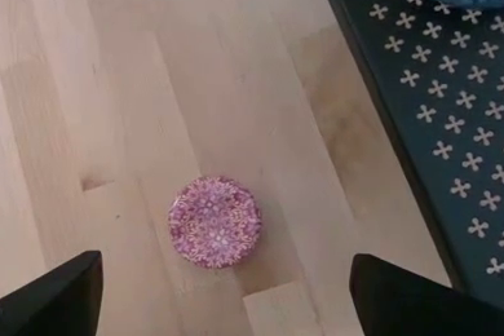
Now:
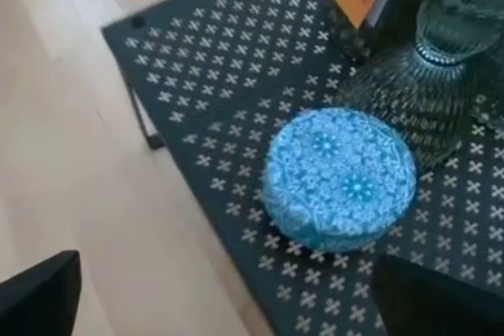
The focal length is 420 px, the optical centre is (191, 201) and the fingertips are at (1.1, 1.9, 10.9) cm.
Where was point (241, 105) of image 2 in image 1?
out of view
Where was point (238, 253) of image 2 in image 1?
[359, 36]
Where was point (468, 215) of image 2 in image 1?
out of view
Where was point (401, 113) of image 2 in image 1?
out of view
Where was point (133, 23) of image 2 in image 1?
out of view
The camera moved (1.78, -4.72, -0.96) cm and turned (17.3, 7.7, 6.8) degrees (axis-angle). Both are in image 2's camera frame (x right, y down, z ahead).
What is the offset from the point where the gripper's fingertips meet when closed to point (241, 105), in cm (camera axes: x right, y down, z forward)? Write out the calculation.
Match in image 1: out of view, so can't triangulate
Depth ≈ 24.1 cm
Right of the camera = (x − centre x) × depth ÷ focal length = (241 − 191) × 24.1 ÷ 420 = 2.9 cm
Down from the camera = (y − centre y) × depth ÷ focal length = (105 − 201) × 24.1 ÷ 420 = -5.5 cm
From the fingertips = (right, down, depth) − fingertips = (2.9, -5.5, 24.1) − (1.1, 1.9, 10.9) = (1.8, -7.4, 13.2) cm
Would the fingertips close on that exact spot? no
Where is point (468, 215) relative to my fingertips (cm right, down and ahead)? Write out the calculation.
Match in image 1: out of view, so can't triangulate
Depth ≈ 20.5 cm
Right of the camera = (x − centre x) × depth ÷ focal length = (468 − 191) × 20.5 ÷ 420 = 13.5 cm
Down from the camera = (y − centre y) × depth ÷ focal length = (215 − 201) × 20.5 ÷ 420 = 0.7 cm
From the fingertips = (right, down, depth) − fingertips = (13.5, 0.7, 20.5) − (1.1, 1.9, 10.9) = (12.4, -1.2, 9.6) cm
Would the fingertips close on that exact spot? no
